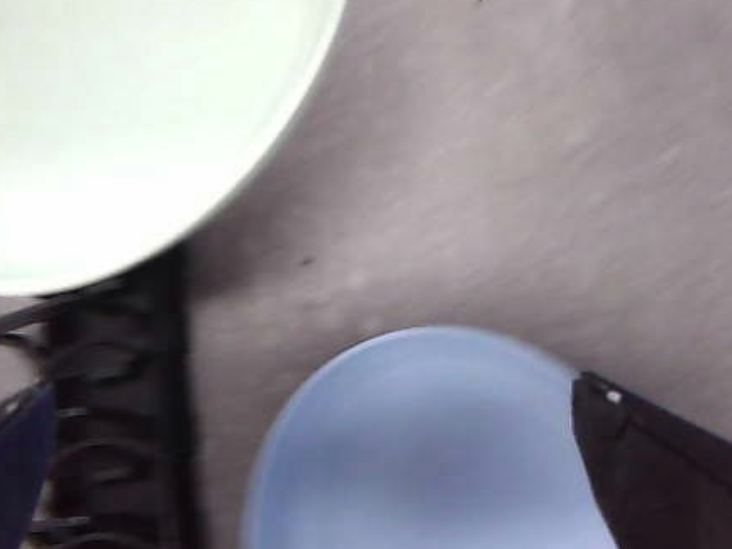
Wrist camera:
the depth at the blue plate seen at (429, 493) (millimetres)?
Around 352 millimetres.
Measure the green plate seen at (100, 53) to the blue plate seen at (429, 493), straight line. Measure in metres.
The distance is about 0.241 metres.
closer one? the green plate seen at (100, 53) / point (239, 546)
The green plate seen at (100, 53) is closer to the camera.
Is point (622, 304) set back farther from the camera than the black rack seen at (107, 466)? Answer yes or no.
No.
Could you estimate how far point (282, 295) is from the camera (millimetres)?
About 419 millimetres from the camera.
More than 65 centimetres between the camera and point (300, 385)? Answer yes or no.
No.
